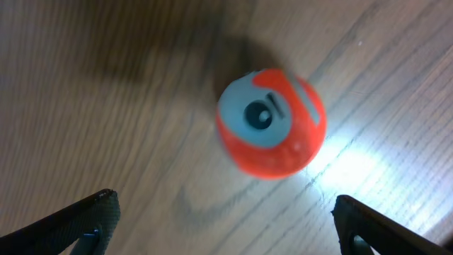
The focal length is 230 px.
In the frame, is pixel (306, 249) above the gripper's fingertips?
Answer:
no
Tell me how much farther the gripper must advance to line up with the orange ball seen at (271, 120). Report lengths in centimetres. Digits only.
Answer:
1.9
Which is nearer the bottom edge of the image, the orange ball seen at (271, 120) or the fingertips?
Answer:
the fingertips
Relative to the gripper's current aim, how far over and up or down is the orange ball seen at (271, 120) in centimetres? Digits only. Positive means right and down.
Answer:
(2.0, -3.2)
